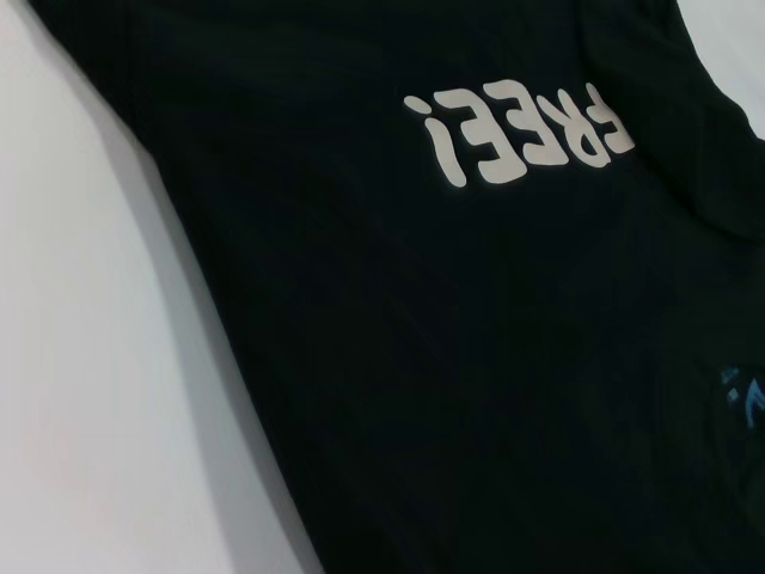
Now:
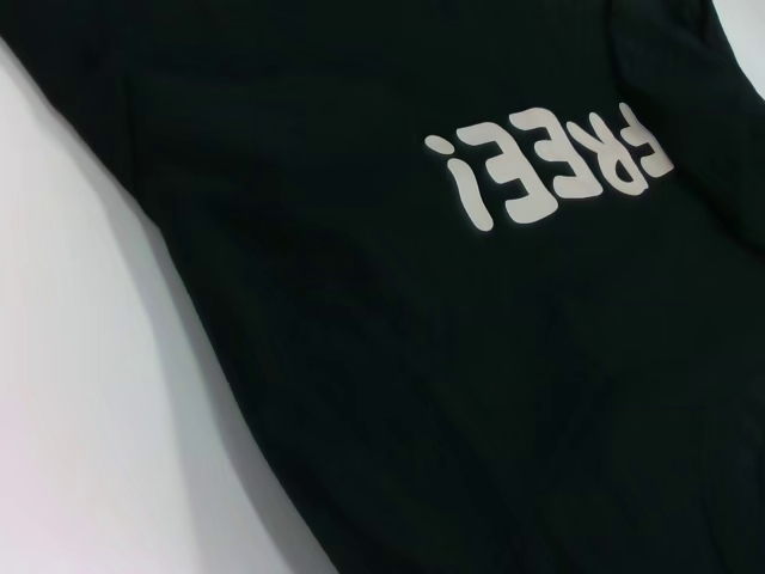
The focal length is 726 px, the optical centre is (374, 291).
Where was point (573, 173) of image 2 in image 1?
[541, 142]
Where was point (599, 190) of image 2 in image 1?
[565, 160]
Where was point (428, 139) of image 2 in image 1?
[407, 99]
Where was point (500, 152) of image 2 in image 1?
[474, 116]
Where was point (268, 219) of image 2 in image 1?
[256, 155]
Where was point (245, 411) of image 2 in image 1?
[232, 328]
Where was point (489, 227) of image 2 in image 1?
[462, 184]
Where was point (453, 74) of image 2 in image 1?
[432, 42]
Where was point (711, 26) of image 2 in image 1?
[674, 20]
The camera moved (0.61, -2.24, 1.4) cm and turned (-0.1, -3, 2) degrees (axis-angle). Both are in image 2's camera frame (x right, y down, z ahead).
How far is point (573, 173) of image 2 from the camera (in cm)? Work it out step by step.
In image 1: (541, 142)
Lens distortion: small
With the camera's turn undone = (541, 142) rotated by (0.1, 3, -2) degrees = (576, 132)
Disparity in y = 132 - 173 = -41 px
Pixels from centre = 132 - 291 = -159 px
Depth = (focal length * move down - pixels from centre * move ahead) / disparity = (726 * (-2.24) - (-159) * 1.4) / (-41) = (-1626.24 - (-222.6)) / (-41) = -1403.64 / (-41) = 34.2 cm
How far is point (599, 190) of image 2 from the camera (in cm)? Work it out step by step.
In image 1: (565, 160)
Lens distortion: small
With the camera's turn undone = (565, 160) rotated by (0.1, 3, -2) degrees = (601, 149)
Disparity in y = 149 - 190 = -41 px
Pixels from centre = 149 - 291 = -142 px
Depth = (focal length * move down - pixels from centre * move ahead) / disparity = (726 * (-2.24) - (-142) * 1.4) / (-41) = (-1626.24 - (-198.8)) / (-41) = -1427.44 / (-41) = 34.8 cm
